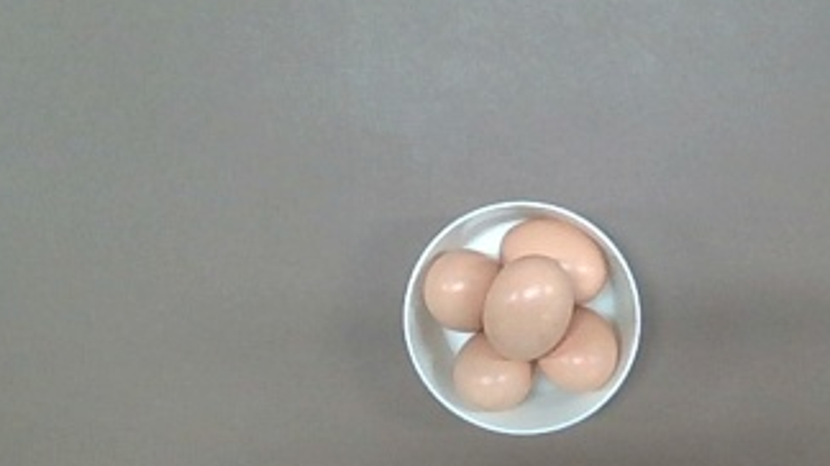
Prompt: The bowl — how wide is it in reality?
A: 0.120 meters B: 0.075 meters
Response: A

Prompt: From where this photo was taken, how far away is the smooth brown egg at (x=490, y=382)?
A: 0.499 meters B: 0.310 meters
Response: A

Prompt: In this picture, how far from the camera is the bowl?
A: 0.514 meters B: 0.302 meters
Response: A

